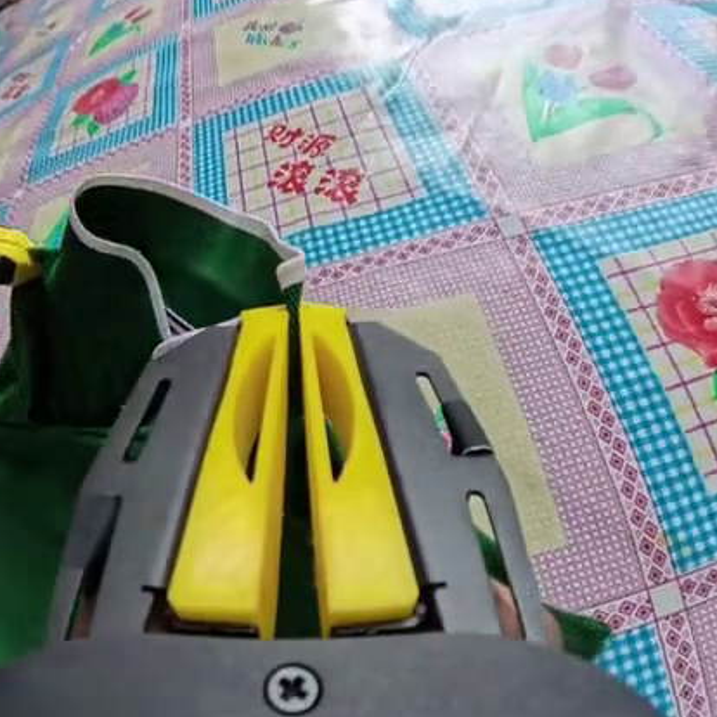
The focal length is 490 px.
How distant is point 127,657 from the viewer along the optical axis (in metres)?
0.05

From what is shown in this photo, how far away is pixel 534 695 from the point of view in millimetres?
49

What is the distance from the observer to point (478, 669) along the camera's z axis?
0.171 ft

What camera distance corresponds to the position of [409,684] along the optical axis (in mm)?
50

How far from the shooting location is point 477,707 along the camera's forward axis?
0.159 ft

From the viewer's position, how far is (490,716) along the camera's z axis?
1.88 inches

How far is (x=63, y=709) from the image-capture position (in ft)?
0.14

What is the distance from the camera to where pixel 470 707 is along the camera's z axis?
0.159 ft

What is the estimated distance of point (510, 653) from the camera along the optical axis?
54 millimetres
